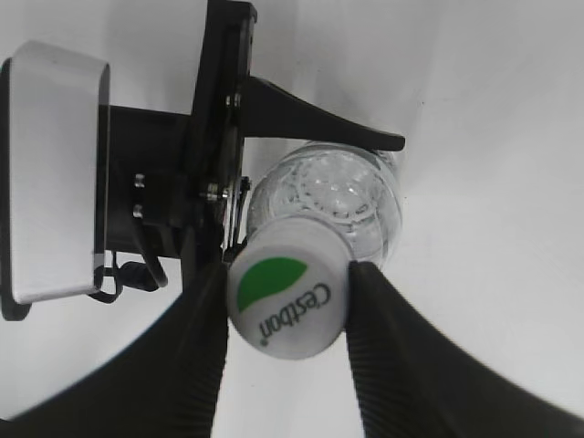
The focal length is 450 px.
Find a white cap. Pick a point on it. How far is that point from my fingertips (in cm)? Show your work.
Where the fingertips would meet: pixel (290, 296), depth ≈ 12.1 cm
White cap: pixel (288, 278), depth ≈ 10.3 cm
Forward = object depth - fingertip depth = 10.3 - 12.1 = -1.8 cm
Right of the fingertips ≈ 0.0 cm
Down from the fingertips ≈ -0.8 cm
Total distance = √(forward² + right² + down²) = √((-1.8)² + 0.0² + (-0.8)²) = 2.0 cm
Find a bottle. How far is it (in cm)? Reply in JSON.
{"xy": [301, 224], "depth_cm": 11.3}
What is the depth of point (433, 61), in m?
0.25
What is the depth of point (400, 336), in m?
0.08
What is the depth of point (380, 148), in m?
0.18
